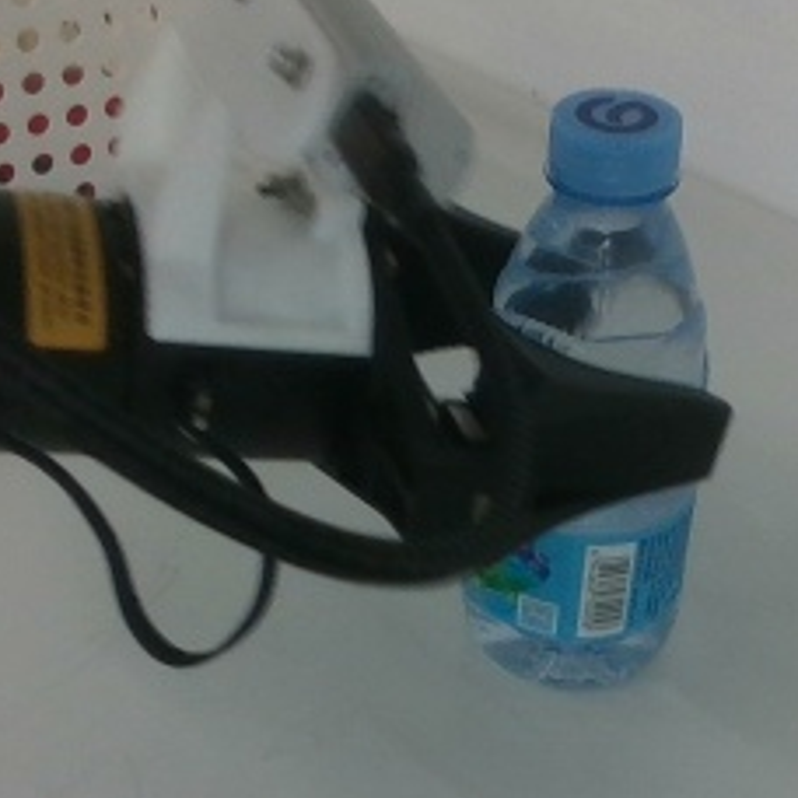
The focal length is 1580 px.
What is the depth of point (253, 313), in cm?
32.0
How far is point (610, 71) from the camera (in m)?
0.743
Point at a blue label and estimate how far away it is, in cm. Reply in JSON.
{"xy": [579, 586], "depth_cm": 41.9}
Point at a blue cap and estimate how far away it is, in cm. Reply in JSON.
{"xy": [617, 131], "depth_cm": 35.3}
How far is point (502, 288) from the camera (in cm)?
37.2
